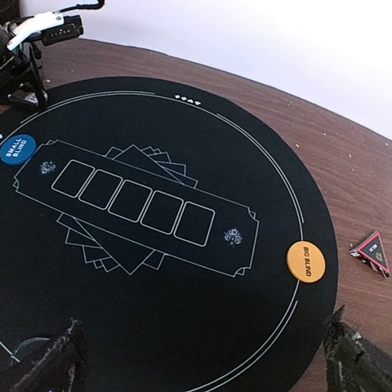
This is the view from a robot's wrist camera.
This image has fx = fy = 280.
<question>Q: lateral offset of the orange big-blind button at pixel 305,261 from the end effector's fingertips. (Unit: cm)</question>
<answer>right by 11.2</answer>
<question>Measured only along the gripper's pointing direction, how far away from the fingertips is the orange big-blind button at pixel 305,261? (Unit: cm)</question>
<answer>16.7</answer>
